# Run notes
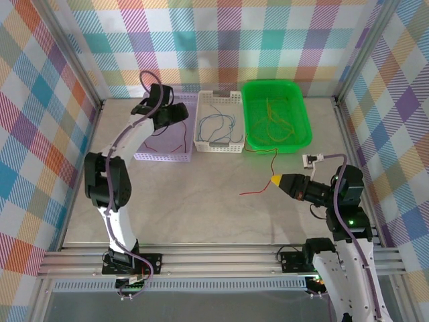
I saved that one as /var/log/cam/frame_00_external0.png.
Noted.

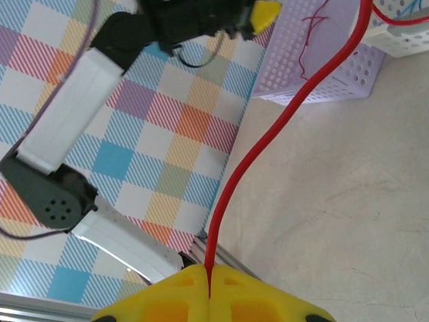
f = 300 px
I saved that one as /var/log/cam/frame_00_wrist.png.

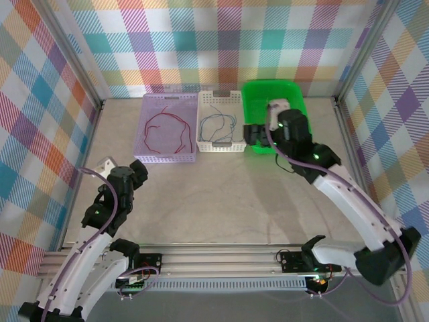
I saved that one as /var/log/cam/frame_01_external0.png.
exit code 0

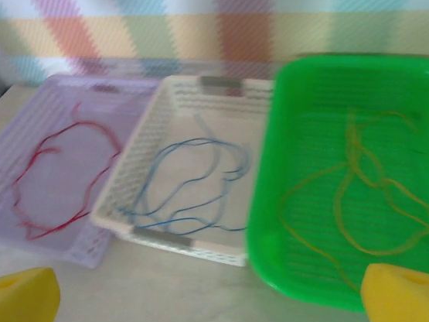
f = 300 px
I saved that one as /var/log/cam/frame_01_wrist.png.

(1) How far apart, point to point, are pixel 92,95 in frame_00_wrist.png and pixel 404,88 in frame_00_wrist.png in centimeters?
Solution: 41.1 cm or so.
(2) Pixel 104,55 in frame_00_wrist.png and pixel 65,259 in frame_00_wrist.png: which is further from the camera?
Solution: Pixel 65,259 in frame_00_wrist.png is further away.
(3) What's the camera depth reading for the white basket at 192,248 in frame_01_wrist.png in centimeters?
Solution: Looks like 34.3 cm.
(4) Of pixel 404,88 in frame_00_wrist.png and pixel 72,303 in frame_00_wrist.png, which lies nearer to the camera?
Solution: Going with pixel 404,88 in frame_00_wrist.png.
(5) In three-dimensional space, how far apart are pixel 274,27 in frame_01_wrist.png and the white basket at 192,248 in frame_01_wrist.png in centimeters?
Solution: About 36.3 cm, straight-line.
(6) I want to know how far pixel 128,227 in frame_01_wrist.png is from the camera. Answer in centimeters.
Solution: It's 36.9 cm away.
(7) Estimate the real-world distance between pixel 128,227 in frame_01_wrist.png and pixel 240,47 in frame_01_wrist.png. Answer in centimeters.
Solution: Straight line: 35.5 cm.
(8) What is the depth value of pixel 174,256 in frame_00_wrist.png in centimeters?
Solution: Roughly 52.8 cm from the viewpoint.
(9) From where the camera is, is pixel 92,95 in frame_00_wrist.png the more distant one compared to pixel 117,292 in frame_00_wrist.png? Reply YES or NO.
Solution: NO
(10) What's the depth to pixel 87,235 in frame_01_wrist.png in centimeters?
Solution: That's 41.4 cm.
